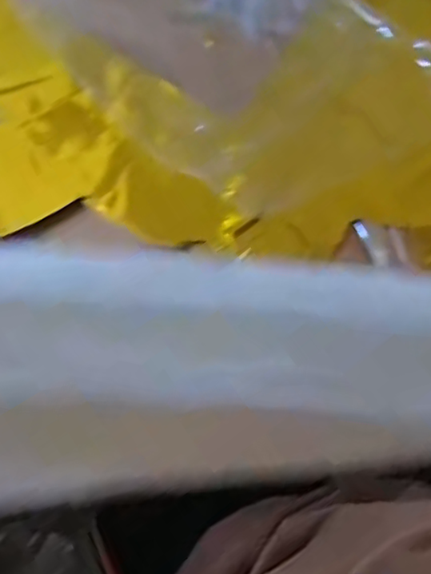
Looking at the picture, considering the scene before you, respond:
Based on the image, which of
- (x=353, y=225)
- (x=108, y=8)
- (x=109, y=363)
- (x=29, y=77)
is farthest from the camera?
(x=108, y=8)

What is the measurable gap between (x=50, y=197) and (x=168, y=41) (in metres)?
0.169

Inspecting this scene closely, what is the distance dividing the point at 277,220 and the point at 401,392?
1.042ft

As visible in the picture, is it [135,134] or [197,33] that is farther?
[197,33]

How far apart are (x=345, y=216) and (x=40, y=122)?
0.228m

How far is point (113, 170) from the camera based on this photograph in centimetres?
41.7

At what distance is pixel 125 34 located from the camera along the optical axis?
1.589 feet

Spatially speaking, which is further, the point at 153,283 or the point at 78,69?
the point at 78,69

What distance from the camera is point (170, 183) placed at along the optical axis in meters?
0.411

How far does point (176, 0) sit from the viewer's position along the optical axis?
0.506m

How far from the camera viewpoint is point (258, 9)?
50.2 centimetres

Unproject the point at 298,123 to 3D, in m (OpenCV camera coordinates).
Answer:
(0.060, -0.118, 0.436)

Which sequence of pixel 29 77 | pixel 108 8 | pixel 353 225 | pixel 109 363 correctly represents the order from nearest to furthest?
pixel 109 363
pixel 353 225
pixel 29 77
pixel 108 8

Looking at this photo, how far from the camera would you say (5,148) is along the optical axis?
42.8 centimetres

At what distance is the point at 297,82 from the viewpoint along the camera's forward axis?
0.455 meters

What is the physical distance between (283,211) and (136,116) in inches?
5.02

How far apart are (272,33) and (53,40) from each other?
0.576ft

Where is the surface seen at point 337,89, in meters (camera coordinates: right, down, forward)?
(0.089, -0.145, 0.443)

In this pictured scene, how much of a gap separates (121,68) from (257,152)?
0.129 meters

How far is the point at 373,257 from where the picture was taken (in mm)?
393

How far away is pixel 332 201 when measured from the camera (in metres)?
0.416

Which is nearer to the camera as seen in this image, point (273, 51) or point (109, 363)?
point (109, 363)

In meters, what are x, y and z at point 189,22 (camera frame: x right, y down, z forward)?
(-0.022, -0.217, 0.495)
